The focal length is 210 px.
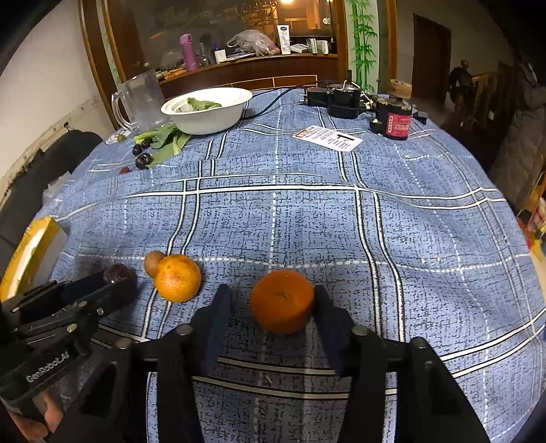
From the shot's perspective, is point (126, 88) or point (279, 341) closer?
point (279, 341)

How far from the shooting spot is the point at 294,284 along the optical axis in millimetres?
103

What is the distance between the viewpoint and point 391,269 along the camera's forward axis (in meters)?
0.12

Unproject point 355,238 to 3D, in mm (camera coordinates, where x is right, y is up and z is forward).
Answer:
(64, -3, 148)

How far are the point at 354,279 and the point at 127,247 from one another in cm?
19.9

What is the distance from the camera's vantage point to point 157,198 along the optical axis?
18.9cm

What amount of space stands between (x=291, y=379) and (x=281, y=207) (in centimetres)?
13.0

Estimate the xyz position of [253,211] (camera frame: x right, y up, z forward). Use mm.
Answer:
(-14, 21, 178)

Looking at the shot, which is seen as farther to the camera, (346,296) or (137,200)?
(137,200)

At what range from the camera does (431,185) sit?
0.17 metres

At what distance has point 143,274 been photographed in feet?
0.49

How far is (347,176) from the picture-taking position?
19.8 centimetres

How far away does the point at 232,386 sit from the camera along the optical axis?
94 mm

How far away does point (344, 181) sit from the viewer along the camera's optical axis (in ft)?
0.62

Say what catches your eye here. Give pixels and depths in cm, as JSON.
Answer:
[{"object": "black power strip", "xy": [333, 97], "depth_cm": 28.0}, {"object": "red-black jar", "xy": [394, 118], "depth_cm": 22.3}, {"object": "paper tag", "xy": [328, 137], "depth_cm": 25.5}]

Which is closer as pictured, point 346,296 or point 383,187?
point 346,296

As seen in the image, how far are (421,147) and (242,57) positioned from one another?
0.91 m

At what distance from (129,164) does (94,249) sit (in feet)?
0.64
